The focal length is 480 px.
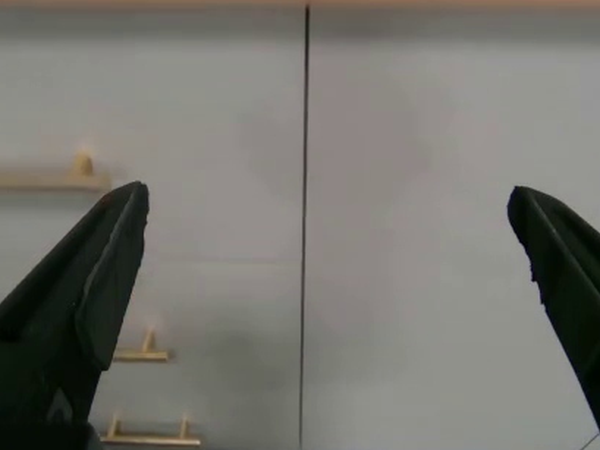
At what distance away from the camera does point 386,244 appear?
1.513 feet

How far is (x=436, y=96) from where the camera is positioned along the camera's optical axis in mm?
333

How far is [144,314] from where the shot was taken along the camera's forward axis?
1.739 feet

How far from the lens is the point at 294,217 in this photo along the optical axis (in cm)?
42.8

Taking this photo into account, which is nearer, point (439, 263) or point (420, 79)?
point (420, 79)

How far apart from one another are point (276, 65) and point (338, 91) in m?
0.05

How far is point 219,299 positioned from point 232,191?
16.4cm

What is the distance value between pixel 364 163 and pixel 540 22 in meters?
0.15

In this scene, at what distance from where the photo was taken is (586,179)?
39.1 cm

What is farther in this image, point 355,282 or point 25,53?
point 355,282

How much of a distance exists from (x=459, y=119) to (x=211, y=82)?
0.18 meters

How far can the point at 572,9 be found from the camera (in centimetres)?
28.2

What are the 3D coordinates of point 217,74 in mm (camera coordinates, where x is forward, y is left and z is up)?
(315, 55, 101)

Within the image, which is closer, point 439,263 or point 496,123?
point 496,123

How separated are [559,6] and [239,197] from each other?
26.2 centimetres

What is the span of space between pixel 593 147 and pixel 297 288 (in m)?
0.30

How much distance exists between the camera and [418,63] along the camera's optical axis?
0.31m

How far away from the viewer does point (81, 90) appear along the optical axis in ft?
1.05

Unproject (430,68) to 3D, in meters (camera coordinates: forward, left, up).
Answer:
(0.315, -0.086, 0.104)

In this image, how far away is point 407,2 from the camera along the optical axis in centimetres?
27.3

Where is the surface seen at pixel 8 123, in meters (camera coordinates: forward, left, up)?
(0.336, 0.208, 0.072)
